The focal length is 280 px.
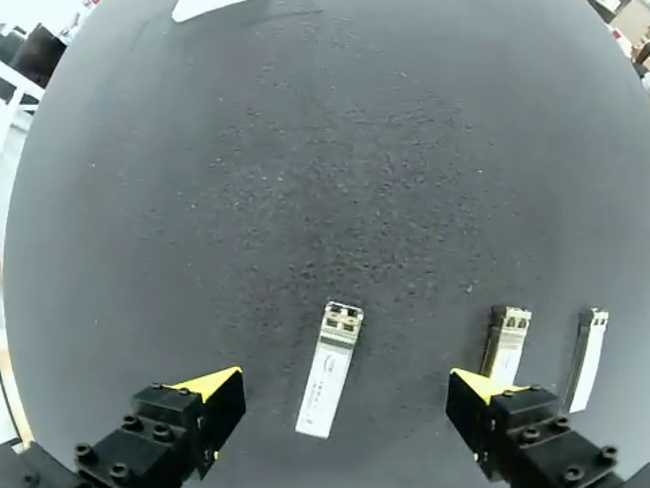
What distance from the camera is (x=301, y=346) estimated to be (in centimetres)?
10.8

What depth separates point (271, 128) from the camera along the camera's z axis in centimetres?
12.2

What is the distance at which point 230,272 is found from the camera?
0.114 m

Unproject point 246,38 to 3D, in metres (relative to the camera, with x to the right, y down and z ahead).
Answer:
(-0.050, -0.126, 0.134)

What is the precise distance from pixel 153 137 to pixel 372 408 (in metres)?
0.174

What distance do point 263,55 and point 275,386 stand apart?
0.167m

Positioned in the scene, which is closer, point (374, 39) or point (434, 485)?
point (434, 485)

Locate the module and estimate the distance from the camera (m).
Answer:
(328,389), 0.098 m

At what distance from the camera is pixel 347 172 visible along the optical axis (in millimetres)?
116

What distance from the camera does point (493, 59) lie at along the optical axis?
0.397ft

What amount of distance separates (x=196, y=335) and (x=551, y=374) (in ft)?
0.561

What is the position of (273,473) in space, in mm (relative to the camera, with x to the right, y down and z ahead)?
(-27, 107, 99)

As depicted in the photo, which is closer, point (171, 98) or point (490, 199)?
point (490, 199)

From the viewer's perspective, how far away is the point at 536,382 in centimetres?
9.5

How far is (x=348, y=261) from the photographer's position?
111 mm

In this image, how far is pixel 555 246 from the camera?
0.341 ft

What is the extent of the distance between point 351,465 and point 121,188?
184 mm
